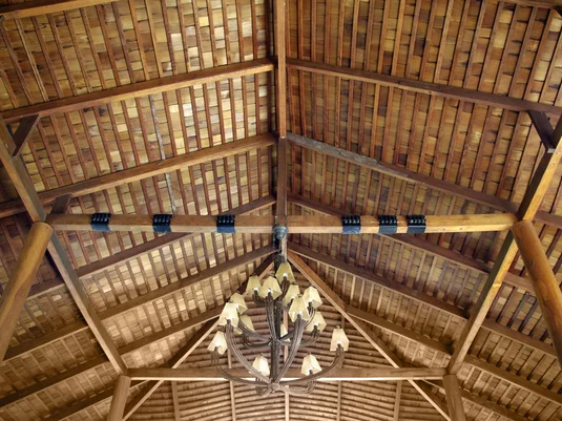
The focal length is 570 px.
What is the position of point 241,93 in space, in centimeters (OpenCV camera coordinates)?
(-57, -167, 813)

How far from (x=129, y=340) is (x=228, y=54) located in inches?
222

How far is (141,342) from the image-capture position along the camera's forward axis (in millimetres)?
10343

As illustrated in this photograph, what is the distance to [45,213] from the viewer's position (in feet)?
24.0

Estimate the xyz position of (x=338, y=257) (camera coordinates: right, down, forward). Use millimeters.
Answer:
(1049, 857, 10252)

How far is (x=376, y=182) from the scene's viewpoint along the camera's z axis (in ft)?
28.2

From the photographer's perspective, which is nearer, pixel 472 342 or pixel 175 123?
pixel 175 123

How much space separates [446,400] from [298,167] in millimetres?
4684

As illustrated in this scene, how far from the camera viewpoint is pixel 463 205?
25.9 feet

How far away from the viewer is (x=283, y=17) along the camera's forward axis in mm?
6802

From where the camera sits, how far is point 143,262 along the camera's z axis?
30.6 feet

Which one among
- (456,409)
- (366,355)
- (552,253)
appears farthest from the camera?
(366,355)

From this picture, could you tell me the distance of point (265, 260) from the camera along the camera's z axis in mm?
10924

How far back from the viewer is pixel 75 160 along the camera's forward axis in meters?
7.55

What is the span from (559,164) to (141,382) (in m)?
8.00

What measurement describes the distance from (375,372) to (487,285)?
10.1ft

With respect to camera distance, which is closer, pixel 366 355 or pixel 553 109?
pixel 553 109

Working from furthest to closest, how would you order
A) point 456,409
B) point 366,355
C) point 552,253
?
1. point 366,355
2. point 456,409
3. point 552,253

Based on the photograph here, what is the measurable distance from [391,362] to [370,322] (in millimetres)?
959

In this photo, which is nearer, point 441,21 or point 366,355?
point 441,21

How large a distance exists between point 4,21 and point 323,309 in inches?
299

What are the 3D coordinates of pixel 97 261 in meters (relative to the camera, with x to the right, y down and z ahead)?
(-2.84, 0.80, 8.83)

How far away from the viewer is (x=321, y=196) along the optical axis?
31.4 feet
